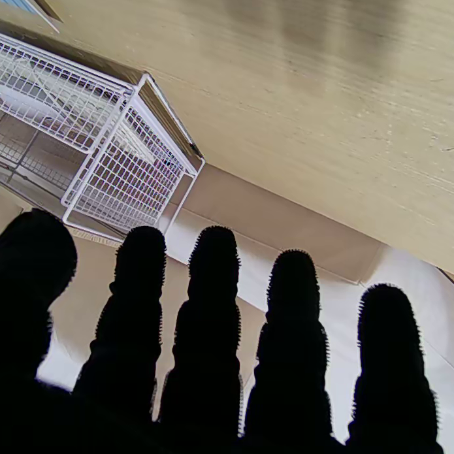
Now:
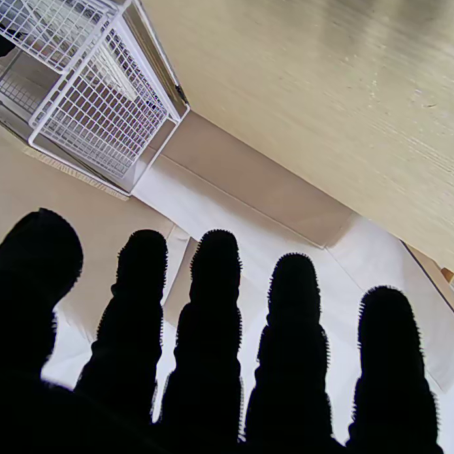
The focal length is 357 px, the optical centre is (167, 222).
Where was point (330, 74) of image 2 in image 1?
[344, 129]
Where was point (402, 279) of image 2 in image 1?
[445, 306]
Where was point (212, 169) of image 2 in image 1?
[233, 216]
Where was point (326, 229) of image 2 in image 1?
[357, 264]
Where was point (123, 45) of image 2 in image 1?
[140, 117]
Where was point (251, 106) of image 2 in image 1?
[267, 158]
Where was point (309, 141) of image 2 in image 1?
[329, 185]
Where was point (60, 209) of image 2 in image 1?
[89, 271]
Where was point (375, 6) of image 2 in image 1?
[382, 73]
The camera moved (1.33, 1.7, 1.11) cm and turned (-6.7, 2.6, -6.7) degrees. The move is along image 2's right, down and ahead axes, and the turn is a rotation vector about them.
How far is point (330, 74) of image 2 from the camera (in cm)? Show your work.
In image 1: (344, 129)
Lens distortion: small
With the camera's turn undone = (344, 129) rotated by (6.7, -2.6, 6.7) degrees = (342, 107)
Parallax in y = 107 - 74 = 33 px
Pixels from centre = 107 - 222 = -115 px
Depth = (focal length * move down - pixels from centre * move ahead) / parallax = (357 * 1.7 - (-115) * 1.11) / 33 = (606.9 - (-127.65)) / 33 = 734.55 / 33 = 22.3 cm
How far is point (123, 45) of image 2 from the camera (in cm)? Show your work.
In image 1: (140, 117)
Lens distortion: small
With the camera's turn undone = (140, 117) rotated by (6.7, -2.6, 6.7) degrees = (138, 66)
Parallax in y = 66 - 45 = 21 px
Pixels from centre = 66 - 222 = -156 px
Depth = (focal length * move down - pixels from centre * move ahead) / parallax = (357 * 1.7 - (-156) * 1.11) / 21 = (606.9 - (-173.16)) / 21 = 780.06 / 21 = 37.1 cm
